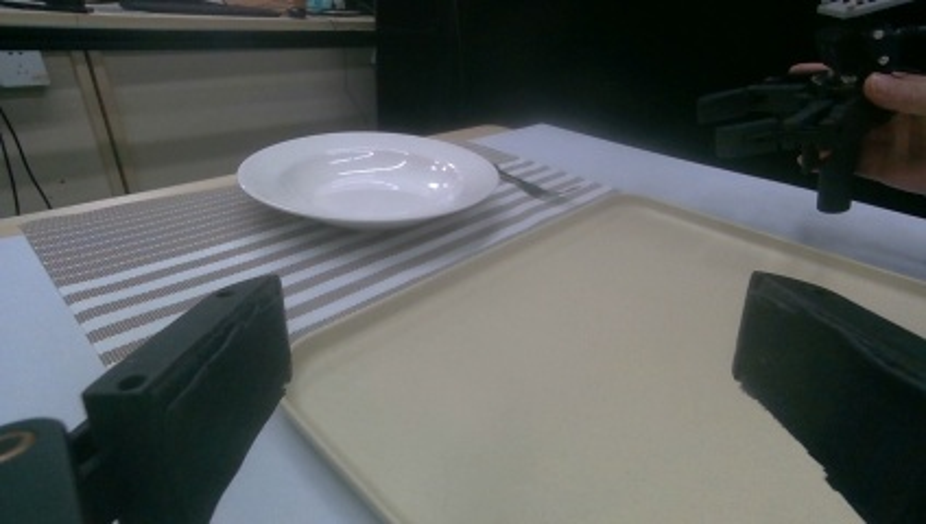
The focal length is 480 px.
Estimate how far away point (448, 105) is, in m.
1.604
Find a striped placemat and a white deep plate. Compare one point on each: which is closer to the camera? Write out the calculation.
Striped placemat: at (136, 256), depth ~ 31.7 cm
White deep plate: at (361, 180), depth ~ 44.8 cm
Depths: 31.7 < 44.8
Closer to the camera: striped placemat
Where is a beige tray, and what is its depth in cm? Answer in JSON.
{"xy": [523, 398], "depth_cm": 22.8}
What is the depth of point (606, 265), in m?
0.350
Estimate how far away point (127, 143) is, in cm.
131.4
